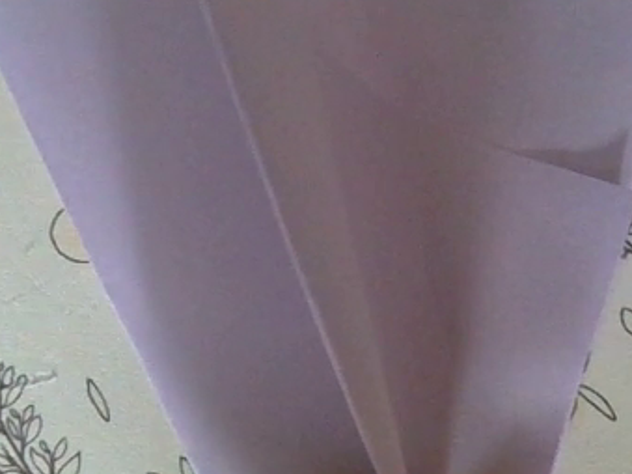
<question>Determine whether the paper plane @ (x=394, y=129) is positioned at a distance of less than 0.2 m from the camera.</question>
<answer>Yes</answer>
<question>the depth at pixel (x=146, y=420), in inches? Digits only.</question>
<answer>3.8</answer>
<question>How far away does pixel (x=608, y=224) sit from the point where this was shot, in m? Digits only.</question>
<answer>0.099</answer>
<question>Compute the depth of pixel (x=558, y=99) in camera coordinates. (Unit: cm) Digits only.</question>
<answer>10.0</answer>
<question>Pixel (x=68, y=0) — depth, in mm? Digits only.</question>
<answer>102</answer>
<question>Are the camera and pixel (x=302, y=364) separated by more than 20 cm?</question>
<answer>No</answer>
